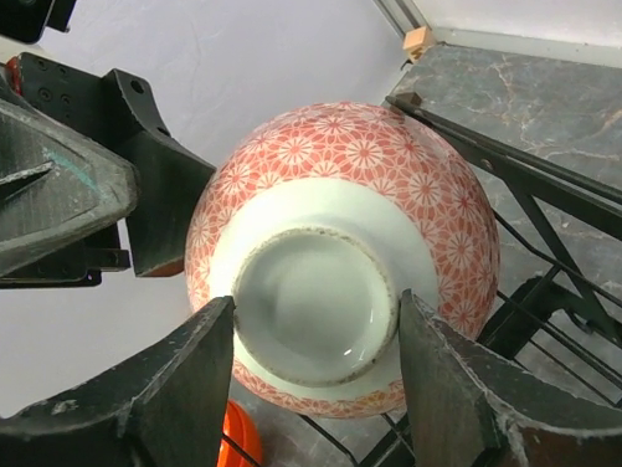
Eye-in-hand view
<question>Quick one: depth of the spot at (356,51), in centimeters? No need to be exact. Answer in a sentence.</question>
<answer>The camera is separated from the spot at (356,51) by 71 cm.</answer>
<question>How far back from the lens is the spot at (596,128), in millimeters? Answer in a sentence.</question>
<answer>In camera coordinates, the spot at (596,128) has a depth of 451 mm.</answer>
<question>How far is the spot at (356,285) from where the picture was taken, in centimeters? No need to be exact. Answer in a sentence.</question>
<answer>The depth of the spot at (356,285) is 15 cm.</answer>
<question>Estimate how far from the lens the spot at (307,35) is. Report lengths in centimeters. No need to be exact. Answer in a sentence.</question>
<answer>From the viewpoint of this photo, the spot at (307,35) is 67 cm away.</answer>
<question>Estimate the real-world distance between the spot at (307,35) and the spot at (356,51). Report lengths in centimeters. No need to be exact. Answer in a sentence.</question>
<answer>The 3D distance between the spot at (307,35) and the spot at (356,51) comes to 8 cm.</answer>
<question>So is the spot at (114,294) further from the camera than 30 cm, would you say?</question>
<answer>Yes</answer>
